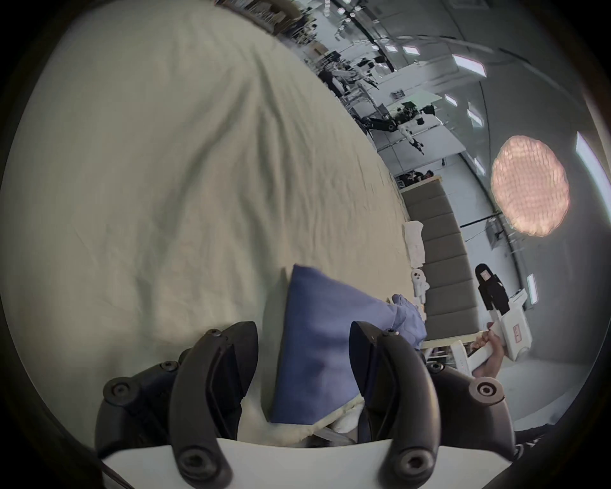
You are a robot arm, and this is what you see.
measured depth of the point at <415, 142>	2.12 m
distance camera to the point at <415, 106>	1.79 m
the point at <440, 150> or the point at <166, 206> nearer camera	The point at <166, 206>
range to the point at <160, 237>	0.08 m
